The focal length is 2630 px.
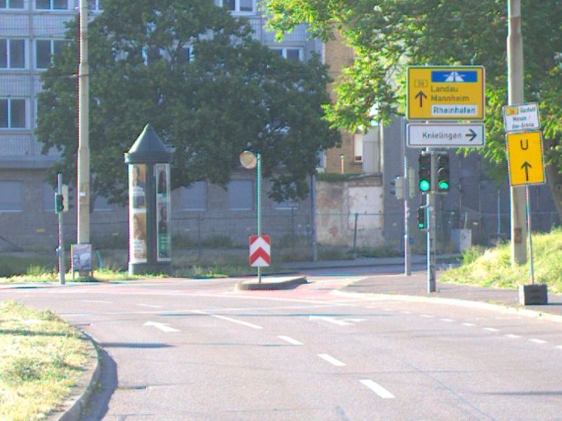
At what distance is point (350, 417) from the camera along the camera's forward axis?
21.8 m

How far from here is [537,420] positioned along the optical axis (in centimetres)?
2079

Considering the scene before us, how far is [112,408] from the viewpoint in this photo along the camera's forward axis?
78.8 feet

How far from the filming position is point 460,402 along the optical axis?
76.7ft

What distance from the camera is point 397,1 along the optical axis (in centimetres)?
7675
